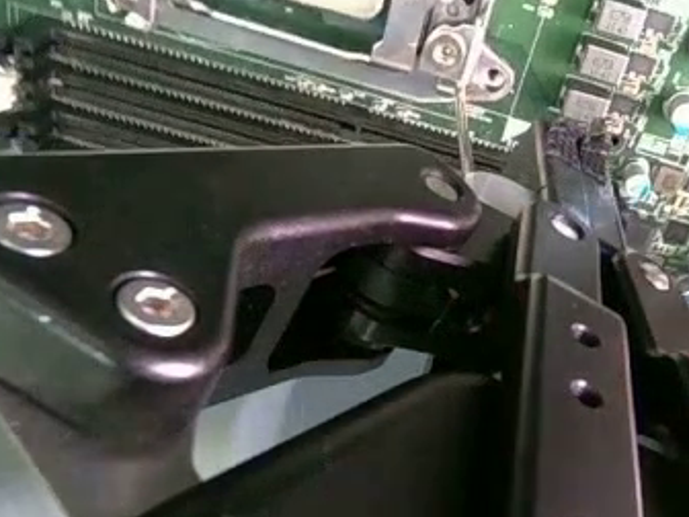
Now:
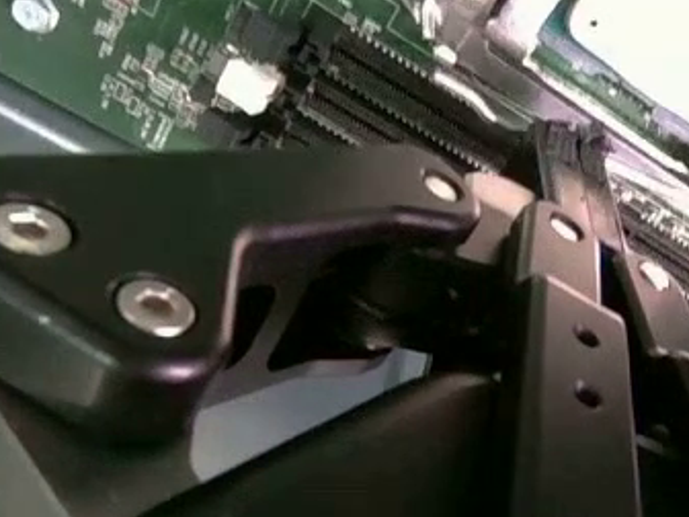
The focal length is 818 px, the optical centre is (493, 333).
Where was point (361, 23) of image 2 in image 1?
[76, 16]
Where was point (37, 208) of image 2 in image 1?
on the gripper
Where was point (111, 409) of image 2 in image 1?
on the gripper
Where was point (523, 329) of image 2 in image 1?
on the gripper
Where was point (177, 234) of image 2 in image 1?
on the gripper
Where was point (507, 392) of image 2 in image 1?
on the gripper
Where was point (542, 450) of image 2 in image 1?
on the gripper
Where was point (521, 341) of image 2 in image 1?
on the gripper
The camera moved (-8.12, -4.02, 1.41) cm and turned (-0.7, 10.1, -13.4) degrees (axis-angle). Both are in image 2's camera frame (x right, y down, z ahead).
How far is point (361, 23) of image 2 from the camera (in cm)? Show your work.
Match in image 1: (76, 16)
Lens distortion: small
Without the rotation = (76, 16) rotated by (0.7, -10.1, 13.4) degrees = (-27, -146)
Disparity in x = -27 - 361 = -388 px
Pixels from centre = -27 - 493 = -520 px
Depth = (focal length * move right - pixels from centre * move ahead) / disparity = (818 * (-8.12) - (-520) * 1.41) / (-388) = (-6642.16 - (-733.2)) / (-388) = -5908.96 / (-388) = 15.2 cm
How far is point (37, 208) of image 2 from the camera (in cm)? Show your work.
Match in image 1: it moves with the camera, so can't triangulate
Depth: about 7.7 cm
